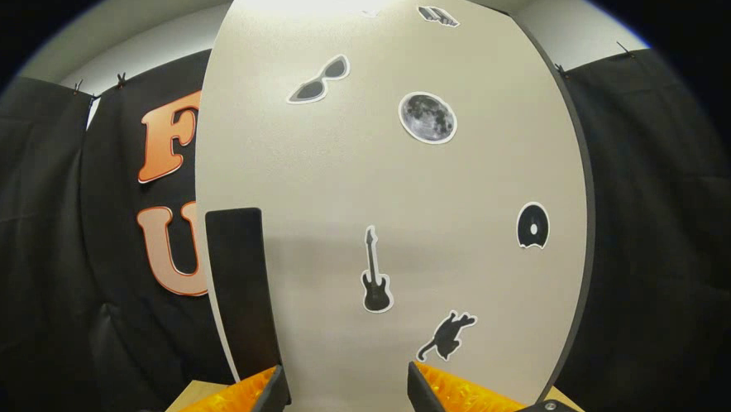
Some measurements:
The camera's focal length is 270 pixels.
What depth does the camera see pixel 186,237 at?
=> 43.5 cm
Depth reading at pixel 220,376?
=> 40.8 cm
What distance separates pixel 136,314 from the camera?
=> 37.8 cm
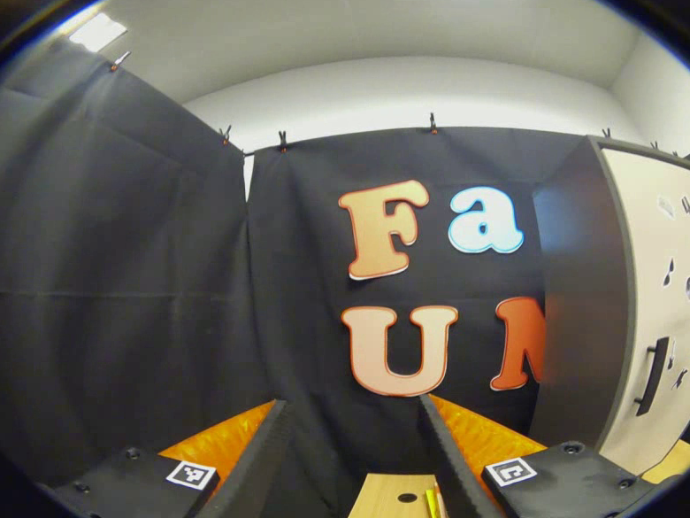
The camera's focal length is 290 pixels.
What depth does the camera see pixel 308,83 at?
=> 141.2 cm
Depth reading at the cabinet seen at 578,305?
=> 39.5 cm
What distance separates pixel 445,383 from the camera?
=> 71.0 cm
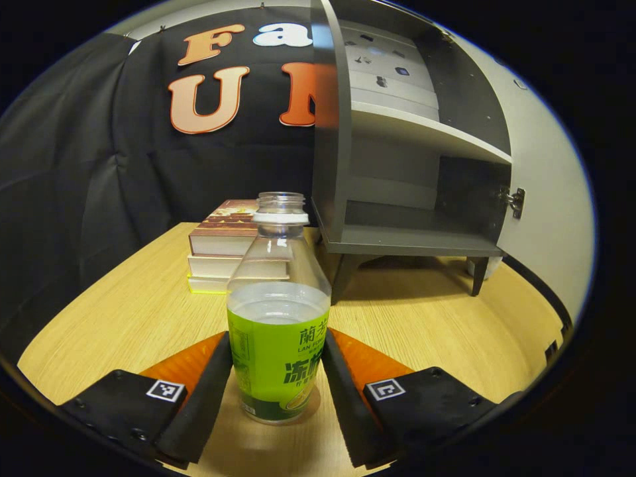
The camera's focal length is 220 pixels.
What depth does the camera see pixel 236,329 at?
=> 10.0 cm
Depth reading at the wooden table seen at 131,311?
=> 22.4 cm
What distance separates pixel 217,379 from the camera?
=> 8.1 cm
